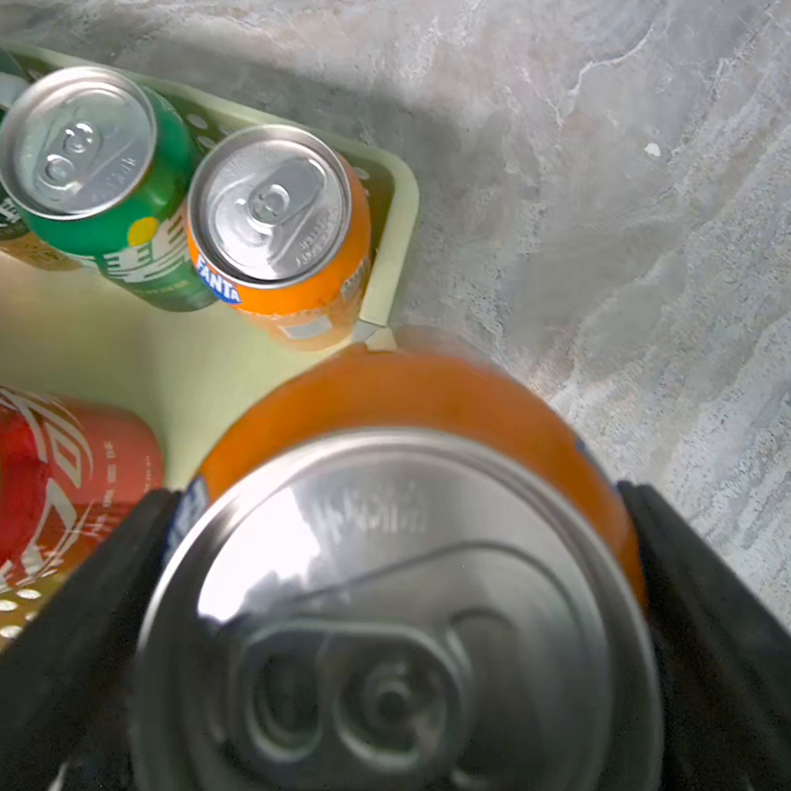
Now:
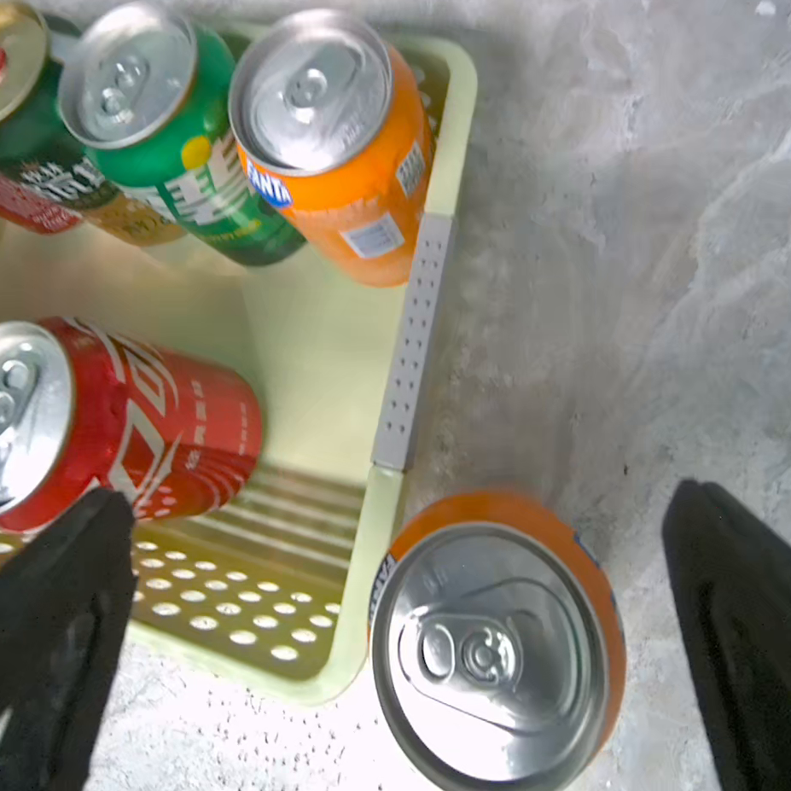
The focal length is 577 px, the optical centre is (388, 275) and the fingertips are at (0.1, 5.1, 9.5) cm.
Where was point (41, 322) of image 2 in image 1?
out of view
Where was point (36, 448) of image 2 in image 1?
out of view
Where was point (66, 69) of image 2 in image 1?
[6, 119]
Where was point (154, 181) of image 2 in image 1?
[93, 251]
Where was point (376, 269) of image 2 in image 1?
[300, 343]
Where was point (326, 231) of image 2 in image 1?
[263, 320]
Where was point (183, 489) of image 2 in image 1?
[81, 549]
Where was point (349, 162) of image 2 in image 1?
[302, 280]
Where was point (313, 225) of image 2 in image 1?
[252, 316]
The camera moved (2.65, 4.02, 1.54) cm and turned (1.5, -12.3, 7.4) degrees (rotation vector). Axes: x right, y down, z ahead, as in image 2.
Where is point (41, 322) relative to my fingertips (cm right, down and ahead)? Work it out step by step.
Match in image 1: out of view, so can't triangulate
Estimated depth: about 18.9 cm
Right of the camera = (x - centre x) * depth / focal length = (41 - 388) * 18.9 / 577 = -11.4 cm
Down from the camera = (y - centre y) * depth / focal length = (322 - 275) * 18.9 / 577 = 1.5 cm
From the fingertips = (right, down, depth) - fingertips = (-11.4, 1.5, 18.9) - (0.1, 5.1, 9.5) = (-11.5, -3.6, 9.4) cm
If I closed now, would that point be between the fingertips? no
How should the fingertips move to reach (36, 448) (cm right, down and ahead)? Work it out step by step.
Match in image 1: out of view, so can't triangulate
Estimated depth: about 17.5 cm
Right of the camera: about -10.8 cm
Down from the camera: about 4.9 cm
From the fingertips = (right, down, depth) - fingertips = (-10.8, 4.9, 17.5) - (0.1, 5.1, 9.5) = (-10.9, -0.2, 8.0) cm
If I closed now, would that point be between the fingertips? no
